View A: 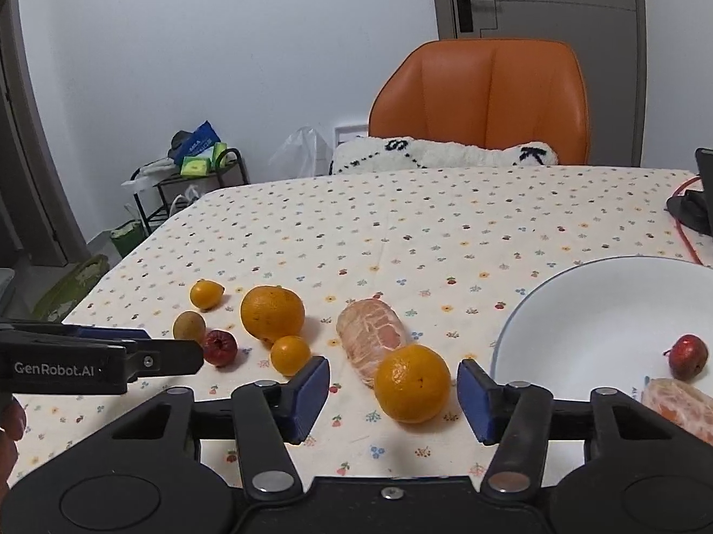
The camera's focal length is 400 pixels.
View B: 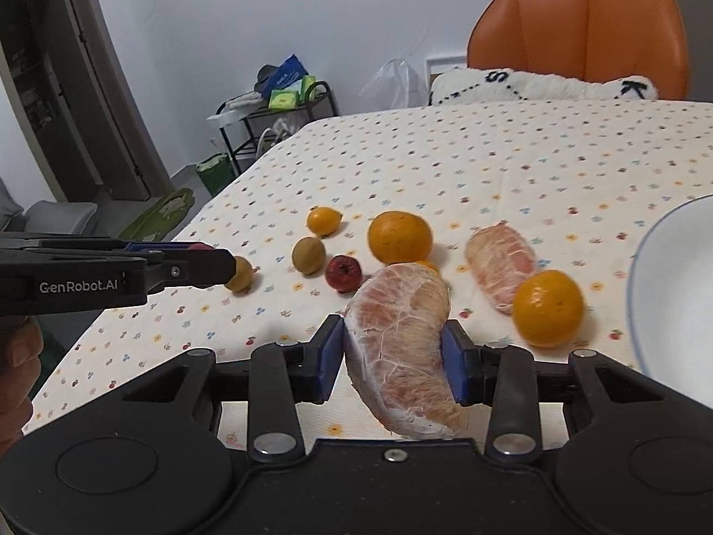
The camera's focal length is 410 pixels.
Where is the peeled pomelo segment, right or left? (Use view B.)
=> Right
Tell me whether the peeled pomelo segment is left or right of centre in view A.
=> Right
